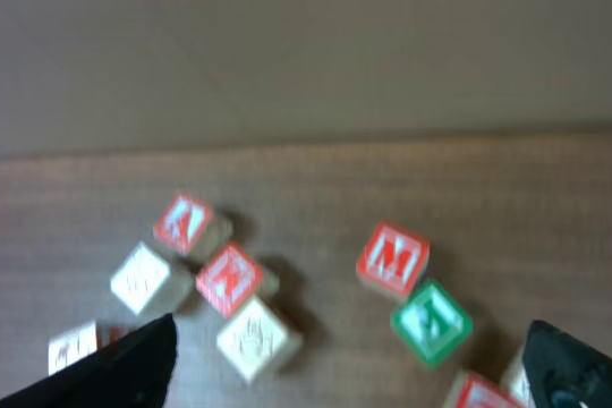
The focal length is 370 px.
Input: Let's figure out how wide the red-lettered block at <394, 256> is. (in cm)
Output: 3
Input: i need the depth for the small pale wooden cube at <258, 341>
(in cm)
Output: 19
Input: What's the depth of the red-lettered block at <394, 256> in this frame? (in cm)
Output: 19
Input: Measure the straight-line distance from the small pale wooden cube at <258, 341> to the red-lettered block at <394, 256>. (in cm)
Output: 8
